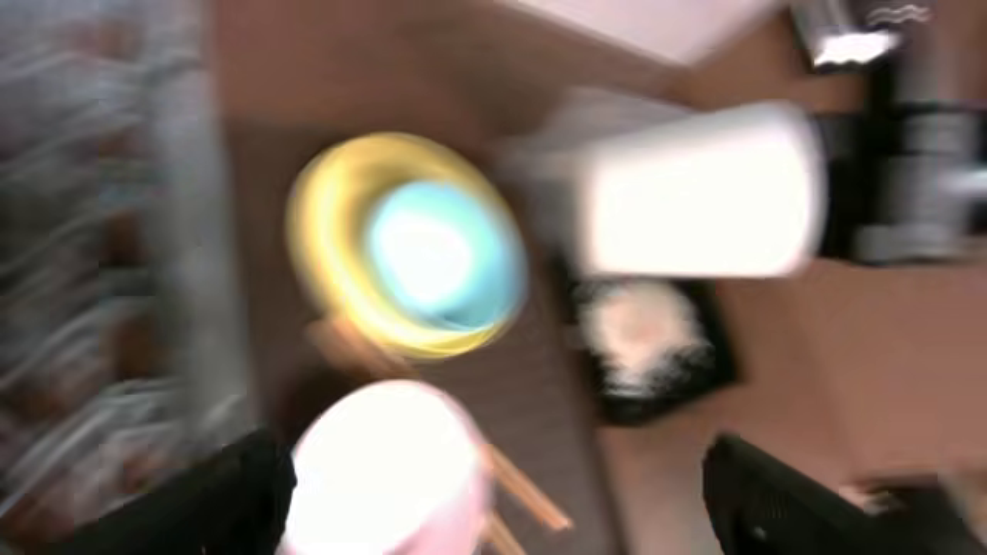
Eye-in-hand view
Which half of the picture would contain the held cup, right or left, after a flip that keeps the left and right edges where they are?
Right
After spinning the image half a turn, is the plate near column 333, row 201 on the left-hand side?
No
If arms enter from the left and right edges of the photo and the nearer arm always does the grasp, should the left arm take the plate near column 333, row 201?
Yes
